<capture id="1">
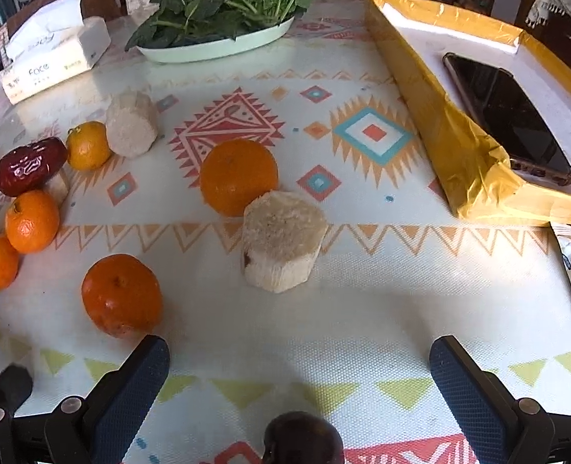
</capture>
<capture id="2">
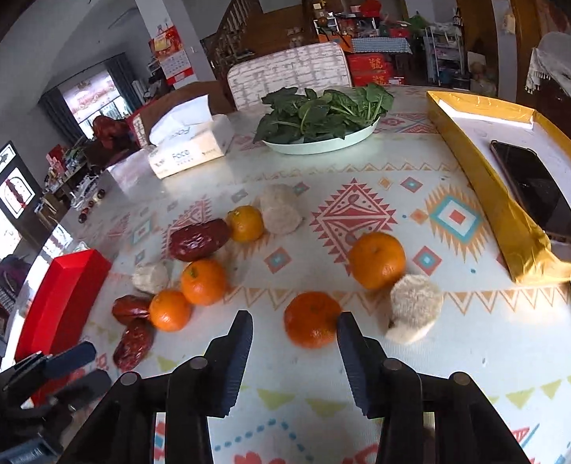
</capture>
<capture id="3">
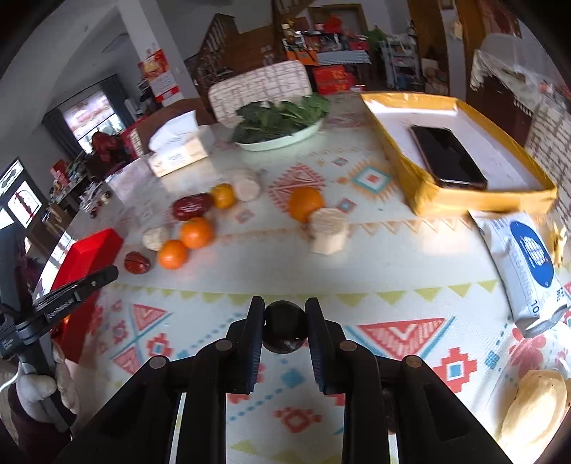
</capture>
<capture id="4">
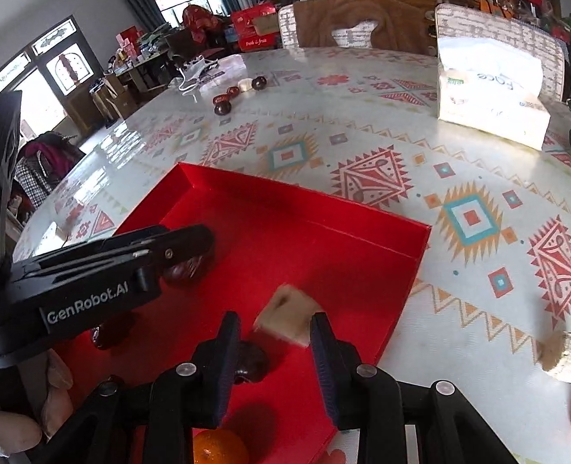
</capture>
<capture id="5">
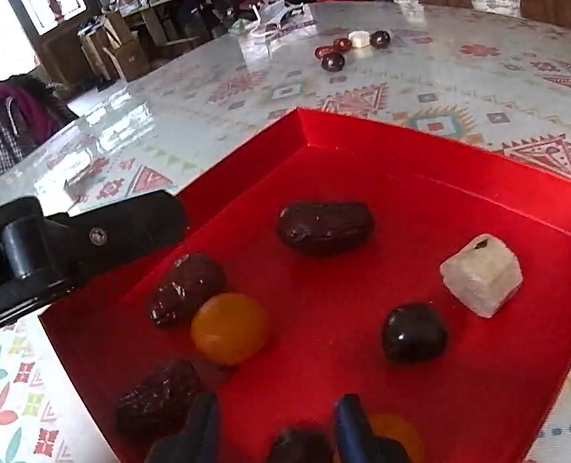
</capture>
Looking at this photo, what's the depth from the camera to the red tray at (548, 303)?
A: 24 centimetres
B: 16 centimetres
B: 16 centimetres
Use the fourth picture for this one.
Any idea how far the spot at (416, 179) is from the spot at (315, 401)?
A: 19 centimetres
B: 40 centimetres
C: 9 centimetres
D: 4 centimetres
A: 19 centimetres
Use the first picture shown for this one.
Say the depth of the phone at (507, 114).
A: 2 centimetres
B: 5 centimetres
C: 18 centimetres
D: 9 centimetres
C: 18 centimetres
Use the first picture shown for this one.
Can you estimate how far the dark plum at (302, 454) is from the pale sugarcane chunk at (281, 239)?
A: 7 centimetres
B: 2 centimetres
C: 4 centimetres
A: 7 centimetres
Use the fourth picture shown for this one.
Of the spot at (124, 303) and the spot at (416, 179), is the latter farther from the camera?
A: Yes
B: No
A: Yes
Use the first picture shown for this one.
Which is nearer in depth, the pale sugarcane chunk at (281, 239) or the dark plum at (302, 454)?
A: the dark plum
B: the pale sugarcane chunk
A: the dark plum
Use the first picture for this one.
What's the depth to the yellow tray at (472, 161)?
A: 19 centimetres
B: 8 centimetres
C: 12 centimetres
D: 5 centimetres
C: 12 centimetres
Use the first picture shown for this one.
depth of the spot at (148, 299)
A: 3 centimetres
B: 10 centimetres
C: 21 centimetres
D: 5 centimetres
B: 10 centimetres
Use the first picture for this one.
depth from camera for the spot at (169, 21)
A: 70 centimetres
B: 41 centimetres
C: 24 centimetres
C: 24 centimetres
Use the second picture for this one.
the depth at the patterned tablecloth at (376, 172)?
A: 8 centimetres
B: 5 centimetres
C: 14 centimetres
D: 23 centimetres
D: 23 centimetres
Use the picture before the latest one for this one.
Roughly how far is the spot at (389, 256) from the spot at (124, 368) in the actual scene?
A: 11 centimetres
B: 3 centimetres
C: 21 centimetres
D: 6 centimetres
C: 21 centimetres
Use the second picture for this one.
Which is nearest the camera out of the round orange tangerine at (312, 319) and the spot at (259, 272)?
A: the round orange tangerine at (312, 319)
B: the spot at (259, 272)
A: the round orange tangerine at (312, 319)
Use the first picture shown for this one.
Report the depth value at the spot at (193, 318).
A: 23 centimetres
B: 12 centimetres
B: 12 centimetres
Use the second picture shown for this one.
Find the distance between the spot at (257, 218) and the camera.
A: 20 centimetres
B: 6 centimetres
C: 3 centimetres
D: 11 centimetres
A: 20 centimetres
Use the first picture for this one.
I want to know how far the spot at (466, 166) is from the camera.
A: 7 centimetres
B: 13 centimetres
B: 13 centimetres
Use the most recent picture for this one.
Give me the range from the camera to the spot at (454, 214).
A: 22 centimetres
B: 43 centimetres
A: 22 centimetres
